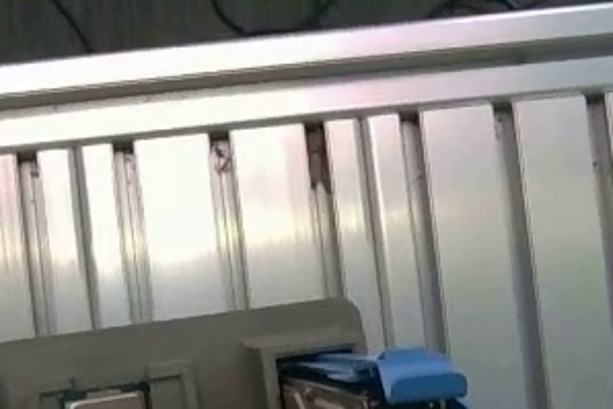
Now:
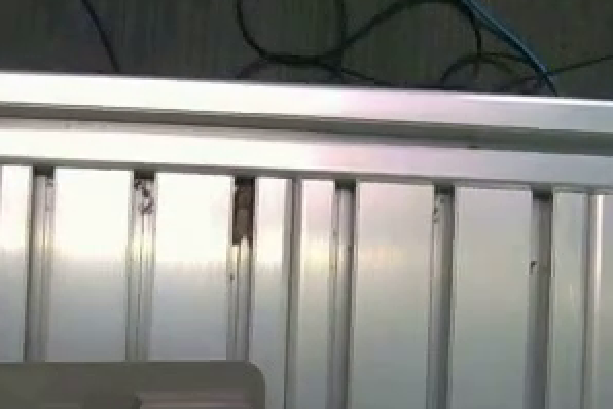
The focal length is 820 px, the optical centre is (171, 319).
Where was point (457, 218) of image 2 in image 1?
[518, 133]
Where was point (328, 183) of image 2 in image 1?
[392, 118]
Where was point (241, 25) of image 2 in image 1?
[216, 8]
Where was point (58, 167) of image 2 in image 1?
[136, 141]
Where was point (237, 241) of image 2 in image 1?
[314, 186]
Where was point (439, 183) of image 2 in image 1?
[496, 102]
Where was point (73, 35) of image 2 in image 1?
[54, 43]
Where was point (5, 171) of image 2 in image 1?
[86, 152]
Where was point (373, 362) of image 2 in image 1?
[461, 280]
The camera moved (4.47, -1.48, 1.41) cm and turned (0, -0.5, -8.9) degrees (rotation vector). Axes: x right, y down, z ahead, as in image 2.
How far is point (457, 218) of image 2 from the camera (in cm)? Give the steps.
Match in image 1: (518, 133)
Lens distortion: small
Without the rotation = (518, 133) rotated by (0, 0.5, 8.9) degrees = (551, 189)
Parallax in x = 551 - 457 = 94 px
Pixels from centre = 551 - 171 = 380 px
Depth = (focal length * move right - pixels from centre * move ahead) / parallax = (820 * 4.47 - 380 * 1.41) / 94 = (3665.4 - 535.8) / 94 = 3129.6 / 94 = 33.3 cm
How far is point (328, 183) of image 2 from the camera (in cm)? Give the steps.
Match in image 1: (392, 118)
Lens distortion: small
Without the rotation = (392, 118) rotated by (0, 0.5, 8.9) degrees = (428, 155)
Parallax in x = 428 - 328 = 100 px
Pixels from centre = 428 - 171 = 257 px
Depth = (focal length * move right - pixels from centre * move ahead) / parallax = (820 * 4.47 - 257 * 1.41) / 100 = (3665.4 - 362.37) / 100 = 3303.03 / 100 = 33.0 cm
